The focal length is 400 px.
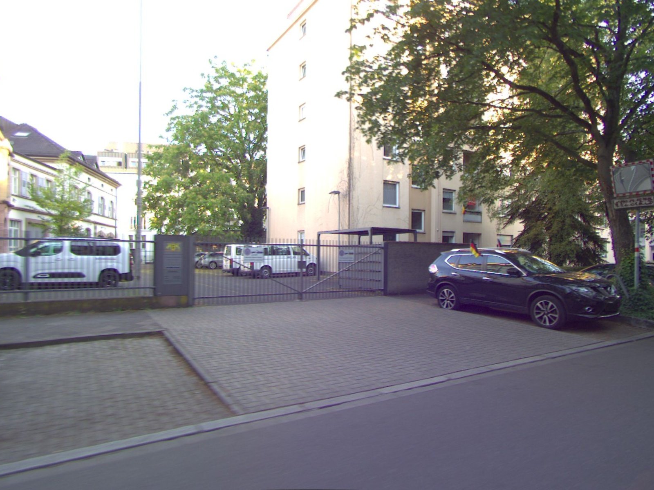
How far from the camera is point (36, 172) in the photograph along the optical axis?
3175 centimetres

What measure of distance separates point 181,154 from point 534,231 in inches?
1135

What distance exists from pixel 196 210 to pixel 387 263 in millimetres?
19769

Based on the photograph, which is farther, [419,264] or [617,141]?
[419,264]

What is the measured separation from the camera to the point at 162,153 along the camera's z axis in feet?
109

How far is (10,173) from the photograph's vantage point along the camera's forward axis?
28.3m

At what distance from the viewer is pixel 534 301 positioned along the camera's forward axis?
9218 mm

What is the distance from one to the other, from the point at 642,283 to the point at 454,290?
4.35 meters

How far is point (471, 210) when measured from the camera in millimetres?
29112

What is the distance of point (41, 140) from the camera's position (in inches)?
1435

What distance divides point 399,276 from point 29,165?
31.4 m

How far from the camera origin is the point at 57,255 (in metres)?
13.6

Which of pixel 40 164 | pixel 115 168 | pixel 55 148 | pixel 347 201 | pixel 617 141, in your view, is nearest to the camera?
pixel 617 141

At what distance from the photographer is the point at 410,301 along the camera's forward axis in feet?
38.7

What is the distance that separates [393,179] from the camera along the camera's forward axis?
25.2m

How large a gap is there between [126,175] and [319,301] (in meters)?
58.6

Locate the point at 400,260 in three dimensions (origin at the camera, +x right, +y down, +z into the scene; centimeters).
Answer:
(254, 53, 1404)

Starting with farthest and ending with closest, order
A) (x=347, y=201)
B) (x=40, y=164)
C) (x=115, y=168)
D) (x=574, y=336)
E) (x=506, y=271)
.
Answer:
1. (x=115, y=168)
2. (x=40, y=164)
3. (x=347, y=201)
4. (x=506, y=271)
5. (x=574, y=336)

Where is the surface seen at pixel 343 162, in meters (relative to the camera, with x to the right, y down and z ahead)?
(0.94, -4.56, 23.23)

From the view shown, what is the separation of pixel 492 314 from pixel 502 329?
1767 millimetres

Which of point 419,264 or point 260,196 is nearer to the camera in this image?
point 419,264

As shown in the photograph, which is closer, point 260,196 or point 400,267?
point 400,267

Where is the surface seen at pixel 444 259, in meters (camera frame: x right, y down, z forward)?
(3.30, 0.40, 11.47)
